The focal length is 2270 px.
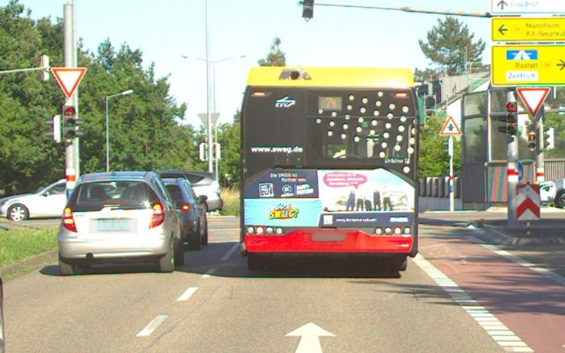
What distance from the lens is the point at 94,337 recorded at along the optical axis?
848 inches

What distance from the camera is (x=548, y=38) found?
5496cm

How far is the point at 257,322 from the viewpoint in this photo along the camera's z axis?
23.5 metres

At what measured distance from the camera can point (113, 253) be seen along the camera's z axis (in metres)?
34.8

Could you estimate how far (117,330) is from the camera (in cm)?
2241

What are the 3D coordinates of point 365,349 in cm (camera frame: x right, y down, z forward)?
(72, 150, 1978)

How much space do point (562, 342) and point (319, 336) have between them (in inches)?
90.9

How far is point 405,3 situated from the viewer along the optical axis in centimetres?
5530

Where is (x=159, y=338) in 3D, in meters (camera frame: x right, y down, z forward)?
(-1.15, 1.50, 21.18)

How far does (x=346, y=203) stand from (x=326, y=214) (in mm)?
316

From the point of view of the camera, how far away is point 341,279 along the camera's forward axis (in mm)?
32033

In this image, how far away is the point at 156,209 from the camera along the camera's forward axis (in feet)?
115

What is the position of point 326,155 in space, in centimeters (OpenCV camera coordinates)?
(62, -29, 3205)

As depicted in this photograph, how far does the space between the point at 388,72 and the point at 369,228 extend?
2.21m

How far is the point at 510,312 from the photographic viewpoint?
83.0 feet
